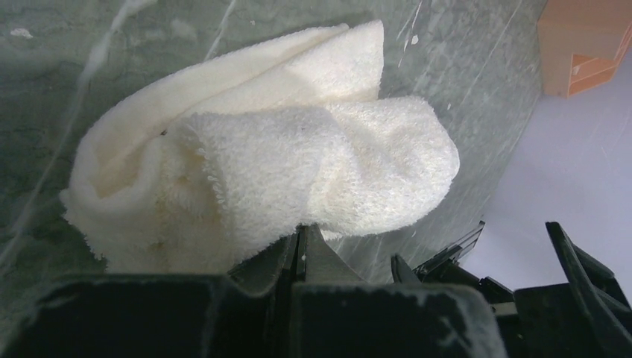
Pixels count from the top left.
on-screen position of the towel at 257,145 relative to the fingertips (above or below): above
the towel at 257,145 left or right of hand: left
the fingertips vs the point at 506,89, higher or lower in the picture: lower
